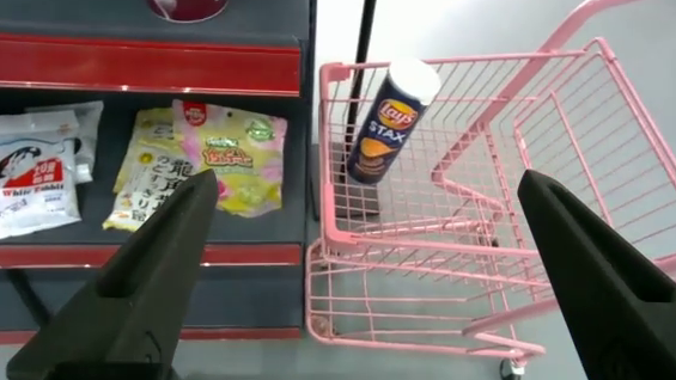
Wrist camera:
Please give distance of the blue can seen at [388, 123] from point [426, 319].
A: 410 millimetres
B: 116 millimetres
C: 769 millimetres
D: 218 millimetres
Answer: C
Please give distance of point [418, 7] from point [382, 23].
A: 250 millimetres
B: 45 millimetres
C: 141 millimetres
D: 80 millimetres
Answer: A
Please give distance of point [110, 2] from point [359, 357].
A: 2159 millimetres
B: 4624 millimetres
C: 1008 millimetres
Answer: C
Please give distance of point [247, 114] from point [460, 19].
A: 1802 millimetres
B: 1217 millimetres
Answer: A
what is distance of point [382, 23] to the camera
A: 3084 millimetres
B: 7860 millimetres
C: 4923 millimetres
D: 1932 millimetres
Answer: D
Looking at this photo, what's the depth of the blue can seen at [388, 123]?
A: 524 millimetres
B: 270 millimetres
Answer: A
